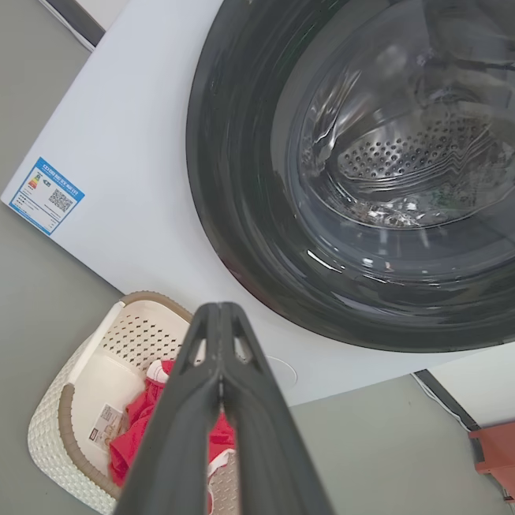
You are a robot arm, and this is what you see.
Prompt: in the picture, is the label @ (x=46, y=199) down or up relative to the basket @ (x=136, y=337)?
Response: up

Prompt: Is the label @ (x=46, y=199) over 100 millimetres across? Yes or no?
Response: no

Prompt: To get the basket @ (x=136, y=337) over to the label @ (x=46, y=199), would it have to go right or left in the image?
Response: left

